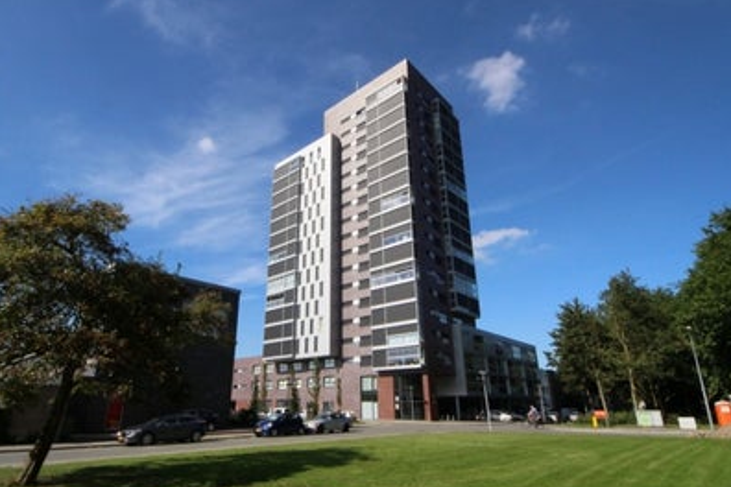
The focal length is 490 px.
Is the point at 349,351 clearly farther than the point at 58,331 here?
Yes

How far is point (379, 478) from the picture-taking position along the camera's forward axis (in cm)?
1308

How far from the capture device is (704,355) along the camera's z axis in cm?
4316

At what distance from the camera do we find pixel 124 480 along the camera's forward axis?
1241 cm

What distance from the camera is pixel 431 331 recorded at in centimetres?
6756

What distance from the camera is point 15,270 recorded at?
11183mm

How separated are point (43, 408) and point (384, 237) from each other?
50748 millimetres

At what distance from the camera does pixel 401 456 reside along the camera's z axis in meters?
18.2

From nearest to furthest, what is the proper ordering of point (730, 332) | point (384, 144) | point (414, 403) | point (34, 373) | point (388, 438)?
point (34, 373) → point (388, 438) → point (730, 332) → point (414, 403) → point (384, 144)

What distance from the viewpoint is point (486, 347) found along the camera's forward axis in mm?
78698

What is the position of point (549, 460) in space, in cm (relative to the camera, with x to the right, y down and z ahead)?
(662, 795, 1824)

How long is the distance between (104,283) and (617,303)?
5586 centimetres

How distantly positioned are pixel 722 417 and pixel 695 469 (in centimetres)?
2849

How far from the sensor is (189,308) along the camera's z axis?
553 inches

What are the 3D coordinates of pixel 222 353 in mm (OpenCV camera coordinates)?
(-14254, 10853, 46983)

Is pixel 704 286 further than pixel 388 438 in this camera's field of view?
Yes

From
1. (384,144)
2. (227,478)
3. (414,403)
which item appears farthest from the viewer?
(384,144)

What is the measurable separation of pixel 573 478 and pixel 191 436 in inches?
929

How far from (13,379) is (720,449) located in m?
28.6

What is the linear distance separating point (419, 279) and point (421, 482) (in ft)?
183

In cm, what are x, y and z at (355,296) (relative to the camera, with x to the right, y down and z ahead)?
(-191, 833, 7674)

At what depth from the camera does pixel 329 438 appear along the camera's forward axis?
30.1m

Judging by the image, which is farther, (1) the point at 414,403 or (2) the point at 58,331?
(1) the point at 414,403
